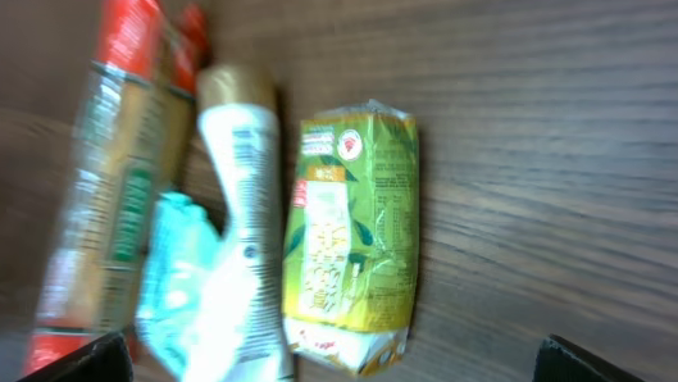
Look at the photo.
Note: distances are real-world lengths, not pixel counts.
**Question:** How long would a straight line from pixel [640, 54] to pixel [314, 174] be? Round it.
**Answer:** Going straight from pixel [640, 54] to pixel [314, 174] covers 16 centimeters.

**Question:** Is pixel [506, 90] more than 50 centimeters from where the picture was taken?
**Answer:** Nope

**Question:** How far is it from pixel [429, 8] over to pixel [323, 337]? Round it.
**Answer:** The distance separating pixel [429, 8] and pixel [323, 337] is roughly 19 centimeters.

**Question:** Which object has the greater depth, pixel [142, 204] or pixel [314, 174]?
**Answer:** Comparing how far pixel [142, 204] and pixel [314, 174] are from the camera, the farther is pixel [142, 204].

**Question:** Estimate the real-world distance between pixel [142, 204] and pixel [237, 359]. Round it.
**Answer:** The segment joining pixel [142, 204] and pixel [237, 359] has a length of 13 centimeters.

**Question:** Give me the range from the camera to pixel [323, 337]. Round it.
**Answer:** Looking through the camera, pixel [323, 337] is about 21 centimeters away.

